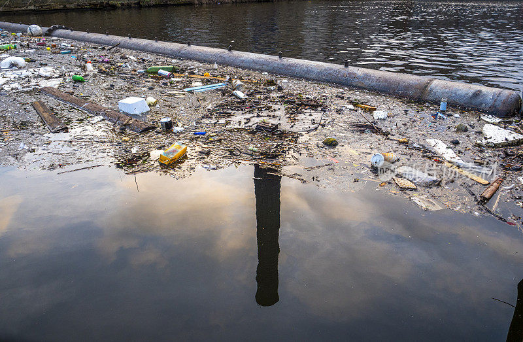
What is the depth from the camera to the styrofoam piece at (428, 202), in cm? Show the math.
Edge pixels: (412, 196), (440, 210)
True size parallel to the image plane ≈ 34.6 cm
Apparent size = √((440 - 412)² + (210 - 196)²) = 31 px
Focal length ≈ 310 px
Depth = focal length · true size / apparent size = 310 · 34.6 / 31 = 346.0 cm
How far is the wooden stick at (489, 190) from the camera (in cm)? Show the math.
Edge pixels: (501, 178), (480, 202)
True size parallel to the image plane ≈ 36.6 cm
Apparent size = √((501 - 480)² + (202 - 178)²) = 32 px
Depth = focal length · true size / apparent size = 310 · 36.6 / 32 = 354.6 cm
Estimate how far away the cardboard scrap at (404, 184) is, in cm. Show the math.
Edge pixels: (393, 181), (416, 187)
True size parallel to the image plane ≈ 28.7 cm
Apparent size = √((416 - 393)² + (187 - 181)²) = 24 px
Depth = focal length · true size / apparent size = 310 · 28.7 / 24 = 370.7 cm
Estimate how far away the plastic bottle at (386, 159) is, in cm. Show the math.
Edge pixels: (370, 162), (398, 156)
True size parallel to the image plane ≈ 36.9 cm
Apparent size = √((398 - 370)² + (162 - 156)²) = 29 px
Depth = focal length · true size / apparent size = 310 · 36.9 / 29 = 394.4 cm
